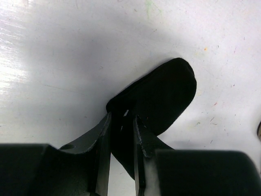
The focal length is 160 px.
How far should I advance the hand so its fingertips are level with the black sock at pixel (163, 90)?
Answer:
0.035 meters
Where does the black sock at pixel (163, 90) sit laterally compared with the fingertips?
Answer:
right: 0.041 meters
